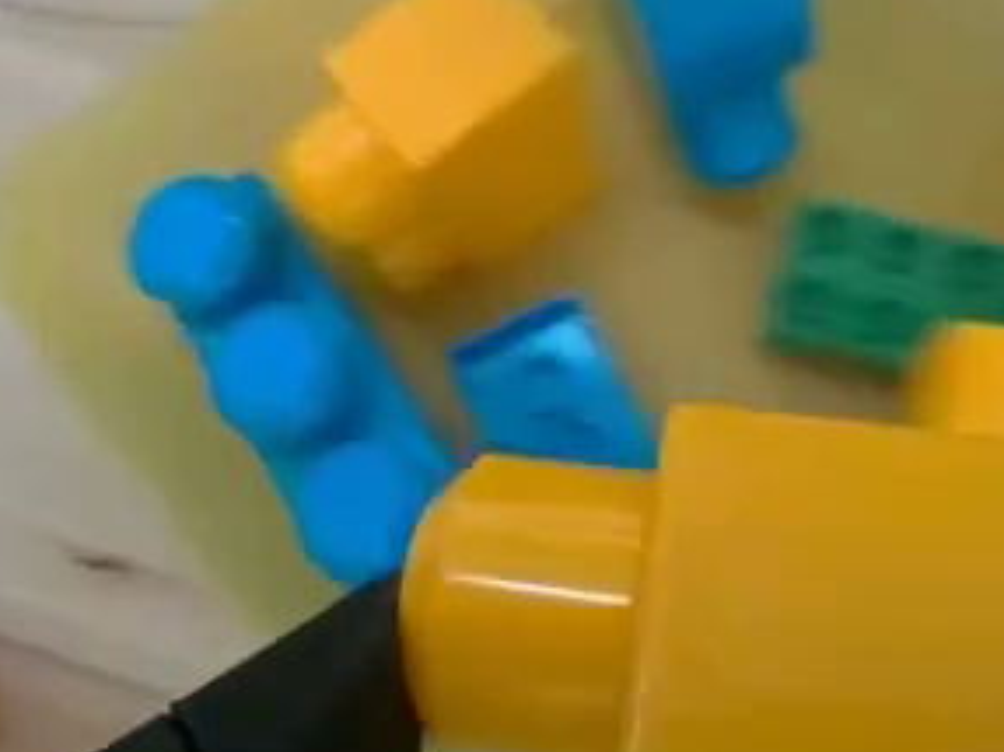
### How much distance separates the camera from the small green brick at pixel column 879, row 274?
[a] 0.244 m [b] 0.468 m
[a]

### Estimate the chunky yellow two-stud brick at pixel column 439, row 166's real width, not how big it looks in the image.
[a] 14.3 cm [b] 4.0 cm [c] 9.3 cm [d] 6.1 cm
[d]

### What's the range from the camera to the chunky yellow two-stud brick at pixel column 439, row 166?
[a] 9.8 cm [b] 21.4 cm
[b]

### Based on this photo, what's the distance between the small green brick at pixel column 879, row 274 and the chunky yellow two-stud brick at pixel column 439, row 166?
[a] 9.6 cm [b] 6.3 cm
[a]

